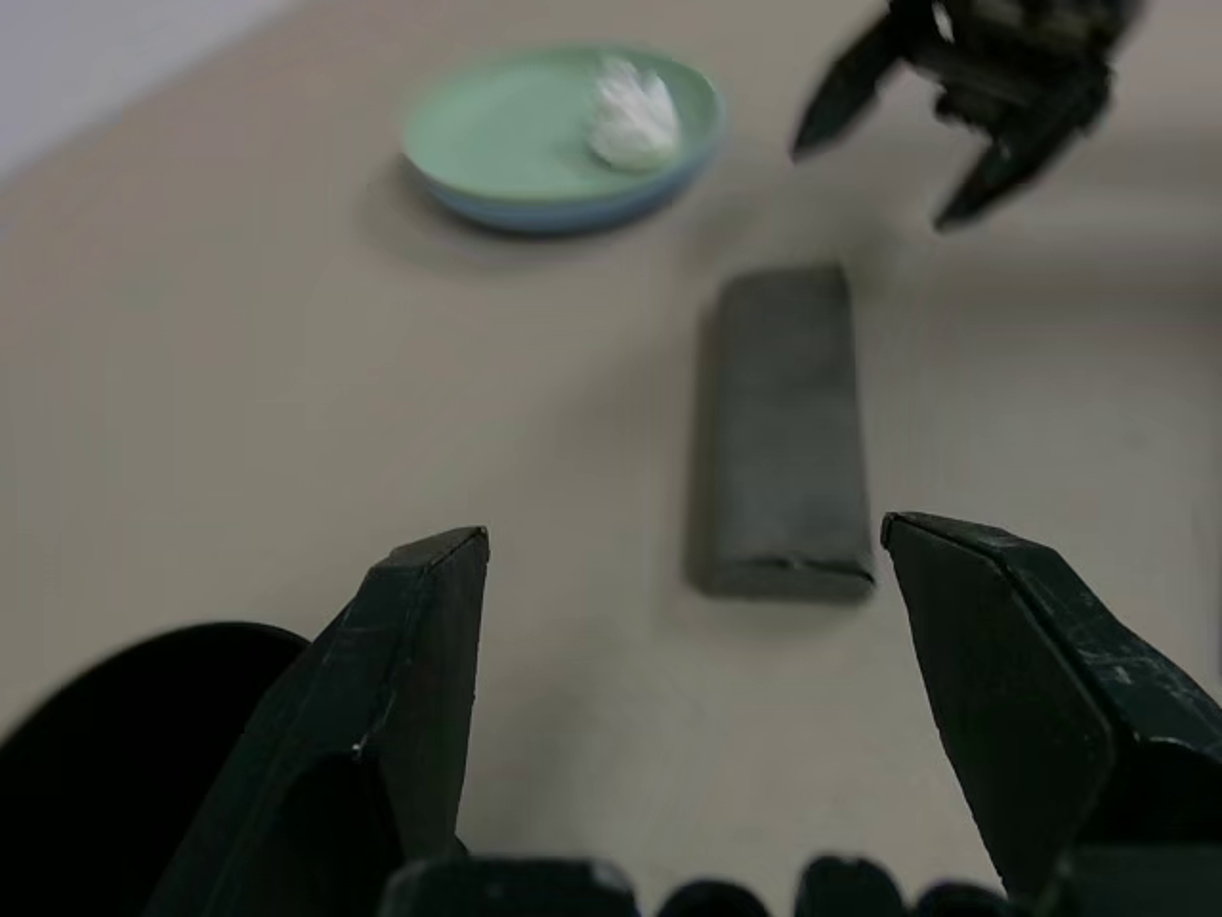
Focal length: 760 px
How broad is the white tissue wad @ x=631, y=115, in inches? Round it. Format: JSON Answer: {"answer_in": 2}
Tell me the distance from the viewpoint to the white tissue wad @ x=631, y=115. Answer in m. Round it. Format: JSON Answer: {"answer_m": 0.42}
